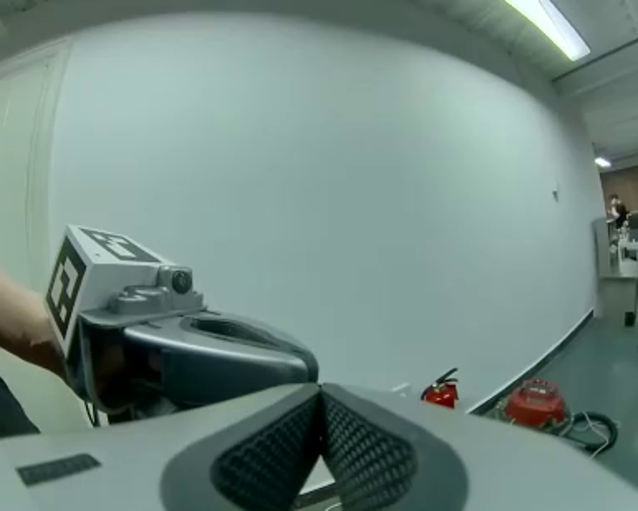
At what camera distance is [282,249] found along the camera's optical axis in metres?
0.867

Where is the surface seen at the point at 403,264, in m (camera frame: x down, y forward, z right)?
(0.038, 1.018, 0.356)

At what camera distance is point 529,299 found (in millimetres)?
1324

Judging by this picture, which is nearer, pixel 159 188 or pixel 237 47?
pixel 159 188

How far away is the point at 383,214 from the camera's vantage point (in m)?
1.000

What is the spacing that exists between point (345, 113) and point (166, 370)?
1.102 metres

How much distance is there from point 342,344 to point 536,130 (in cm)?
220.5

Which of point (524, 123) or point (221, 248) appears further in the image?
point (524, 123)

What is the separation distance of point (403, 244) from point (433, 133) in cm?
61.4

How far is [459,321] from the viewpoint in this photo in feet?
3.639

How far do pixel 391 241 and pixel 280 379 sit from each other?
956 mm

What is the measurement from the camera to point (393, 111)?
1051mm

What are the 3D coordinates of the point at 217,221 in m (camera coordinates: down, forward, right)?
(-0.116, 0.804, -0.341)

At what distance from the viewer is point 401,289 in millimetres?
1010

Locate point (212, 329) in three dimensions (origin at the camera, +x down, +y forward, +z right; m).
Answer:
(0.054, 0.171, -0.078)

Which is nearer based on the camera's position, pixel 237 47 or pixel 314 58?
pixel 237 47

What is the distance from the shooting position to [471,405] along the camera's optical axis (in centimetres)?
113.3

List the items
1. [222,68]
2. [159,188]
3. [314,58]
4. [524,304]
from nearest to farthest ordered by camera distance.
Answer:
1. [159,188]
2. [222,68]
3. [314,58]
4. [524,304]

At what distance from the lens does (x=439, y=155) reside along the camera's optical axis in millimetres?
1122

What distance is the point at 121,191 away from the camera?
2.304 feet

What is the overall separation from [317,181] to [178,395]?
0.884 metres

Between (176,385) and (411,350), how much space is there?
3.552 feet

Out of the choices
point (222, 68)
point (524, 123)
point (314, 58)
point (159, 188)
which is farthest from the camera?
point (524, 123)
